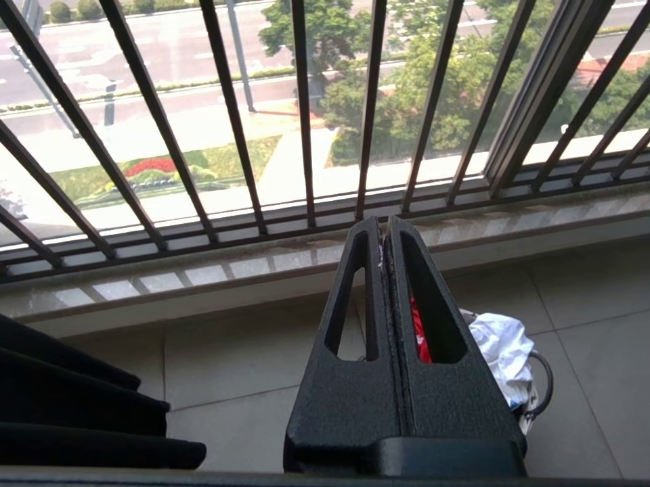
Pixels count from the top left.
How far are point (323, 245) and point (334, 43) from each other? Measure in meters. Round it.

About 0.57 meters.

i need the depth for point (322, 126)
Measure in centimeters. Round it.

About 107 centimeters.

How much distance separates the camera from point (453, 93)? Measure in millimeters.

About 1079 millimeters.

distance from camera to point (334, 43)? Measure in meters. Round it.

About 0.88 meters.

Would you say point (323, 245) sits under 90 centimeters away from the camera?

No.

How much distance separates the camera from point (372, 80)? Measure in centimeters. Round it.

About 97 centimeters.

